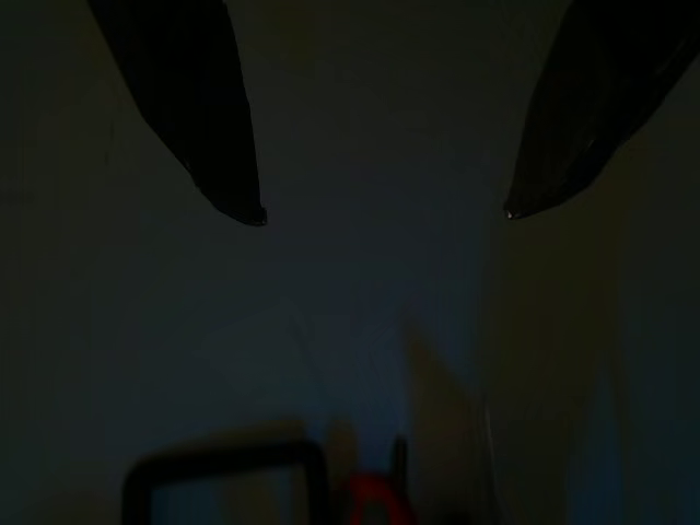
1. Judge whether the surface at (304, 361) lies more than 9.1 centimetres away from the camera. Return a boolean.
true
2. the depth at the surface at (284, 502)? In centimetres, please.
17.3 centimetres
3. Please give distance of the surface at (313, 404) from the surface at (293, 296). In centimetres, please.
4.8 centimetres
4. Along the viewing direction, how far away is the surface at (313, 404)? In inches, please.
7.4 inches
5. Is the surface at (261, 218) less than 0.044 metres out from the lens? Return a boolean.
false
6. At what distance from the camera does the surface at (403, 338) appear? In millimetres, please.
213 millimetres
